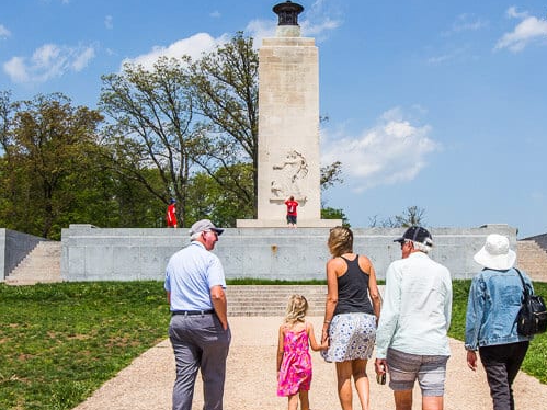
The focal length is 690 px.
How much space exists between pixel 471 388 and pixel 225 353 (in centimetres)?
376

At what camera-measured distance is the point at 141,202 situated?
47.5 m

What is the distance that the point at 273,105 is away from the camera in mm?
26354

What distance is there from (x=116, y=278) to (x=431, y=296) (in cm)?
1958

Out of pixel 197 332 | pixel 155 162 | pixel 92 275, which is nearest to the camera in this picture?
pixel 197 332

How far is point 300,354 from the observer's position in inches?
233

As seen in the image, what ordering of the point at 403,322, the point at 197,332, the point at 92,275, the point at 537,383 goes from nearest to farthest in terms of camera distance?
the point at 403,322 < the point at 197,332 < the point at 537,383 < the point at 92,275

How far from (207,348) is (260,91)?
21.4 metres

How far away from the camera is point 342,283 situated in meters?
5.83

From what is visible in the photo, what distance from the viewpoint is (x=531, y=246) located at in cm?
2638

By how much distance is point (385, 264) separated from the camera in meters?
23.2

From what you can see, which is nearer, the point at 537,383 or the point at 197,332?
the point at 197,332

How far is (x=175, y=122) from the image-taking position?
40.7 meters

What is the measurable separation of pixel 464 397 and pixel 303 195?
18401 mm

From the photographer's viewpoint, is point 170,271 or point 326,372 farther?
point 326,372

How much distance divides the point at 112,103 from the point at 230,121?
6864mm

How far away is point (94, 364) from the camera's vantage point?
389 inches

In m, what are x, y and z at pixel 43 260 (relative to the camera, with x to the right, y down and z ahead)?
(-8.49, 2.05, 25.80)

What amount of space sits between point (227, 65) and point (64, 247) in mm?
18163

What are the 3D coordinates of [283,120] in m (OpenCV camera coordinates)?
(0.38, -3.22, 26.32)

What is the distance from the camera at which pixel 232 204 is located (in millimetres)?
46911

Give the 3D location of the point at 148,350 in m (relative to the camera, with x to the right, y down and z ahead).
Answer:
(-2.04, 2.38, 11.34)

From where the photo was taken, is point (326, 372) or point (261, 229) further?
point (261, 229)
